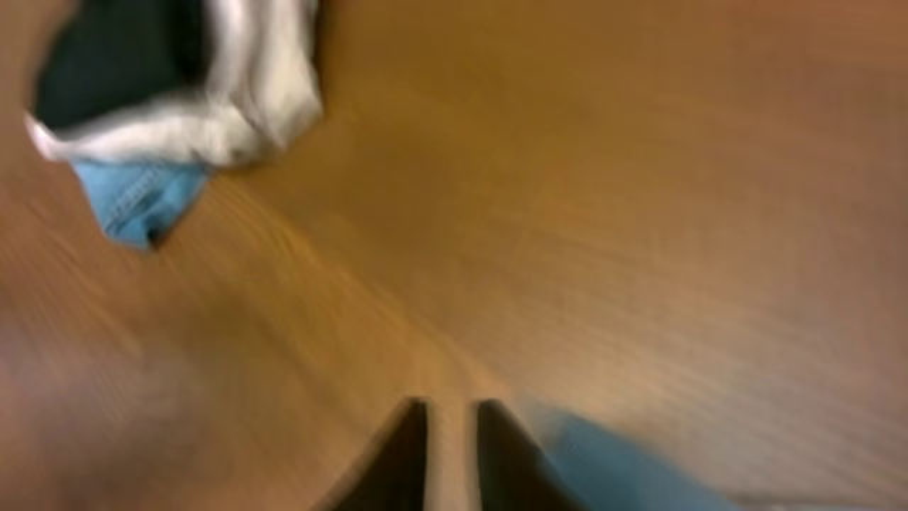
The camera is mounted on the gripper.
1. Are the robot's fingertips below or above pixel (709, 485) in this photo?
Above.
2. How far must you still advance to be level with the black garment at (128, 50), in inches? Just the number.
13.6
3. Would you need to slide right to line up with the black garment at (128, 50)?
No.
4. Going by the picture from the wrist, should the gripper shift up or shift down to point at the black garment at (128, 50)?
up
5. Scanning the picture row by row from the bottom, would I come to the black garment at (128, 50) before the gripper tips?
No.
